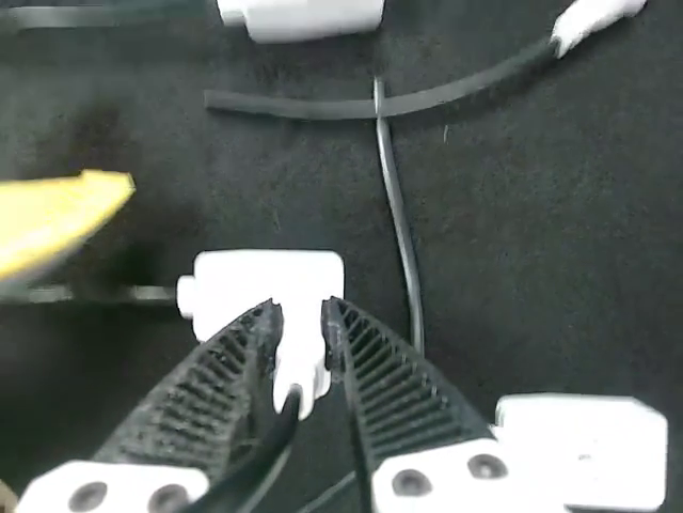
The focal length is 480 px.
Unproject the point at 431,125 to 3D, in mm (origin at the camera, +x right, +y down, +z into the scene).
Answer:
(35, -45, 177)

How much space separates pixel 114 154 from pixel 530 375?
0.170 meters

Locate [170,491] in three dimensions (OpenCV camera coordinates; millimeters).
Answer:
(-25, 37, 74)

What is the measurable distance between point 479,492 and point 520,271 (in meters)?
0.113

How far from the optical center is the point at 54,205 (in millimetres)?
136

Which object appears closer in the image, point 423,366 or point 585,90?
point 423,366

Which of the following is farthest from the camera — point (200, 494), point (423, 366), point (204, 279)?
point (204, 279)

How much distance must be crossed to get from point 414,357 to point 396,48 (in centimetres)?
12.1

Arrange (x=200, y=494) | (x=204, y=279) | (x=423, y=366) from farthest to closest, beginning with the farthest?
(x=204, y=279) → (x=423, y=366) → (x=200, y=494)

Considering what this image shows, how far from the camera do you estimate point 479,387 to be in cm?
17.1

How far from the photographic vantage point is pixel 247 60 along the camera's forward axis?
18.0 centimetres

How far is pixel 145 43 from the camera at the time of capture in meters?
0.182

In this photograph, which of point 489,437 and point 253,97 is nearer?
point 489,437

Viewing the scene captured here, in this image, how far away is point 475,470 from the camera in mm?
79

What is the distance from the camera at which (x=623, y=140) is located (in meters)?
0.176

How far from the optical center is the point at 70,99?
182 millimetres

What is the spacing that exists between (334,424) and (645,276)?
0.122 m

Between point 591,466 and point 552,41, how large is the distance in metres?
0.144

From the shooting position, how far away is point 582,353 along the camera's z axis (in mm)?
171

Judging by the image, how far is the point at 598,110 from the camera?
0.176 metres

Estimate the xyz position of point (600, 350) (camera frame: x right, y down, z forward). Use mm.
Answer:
(93, 35, 171)

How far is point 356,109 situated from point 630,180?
0.333 ft
